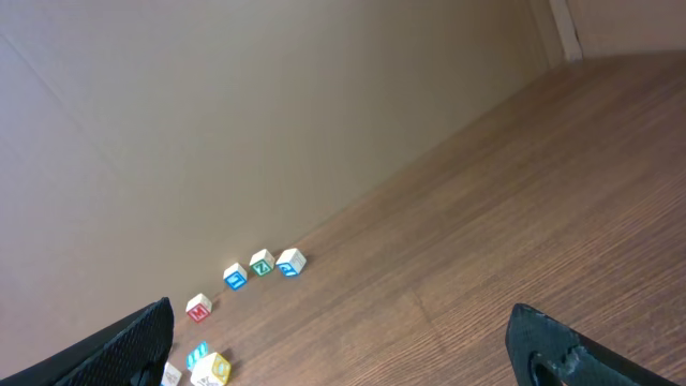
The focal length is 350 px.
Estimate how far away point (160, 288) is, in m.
0.63
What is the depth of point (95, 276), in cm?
60.1
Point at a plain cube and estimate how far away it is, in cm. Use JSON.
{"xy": [234, 273], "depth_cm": 61.7}
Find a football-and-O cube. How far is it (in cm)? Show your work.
Position in the image: (212, 366)
Edge pixels: (193, 369), (229, 369)
Size in pixels = 229 - 193 = 36 px
Actual size ≈ 4.3 cm
Distance = focal length · actual size / size in pixels = 350 · 4.3 / 36 = 41.8 cm
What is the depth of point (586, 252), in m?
0.29
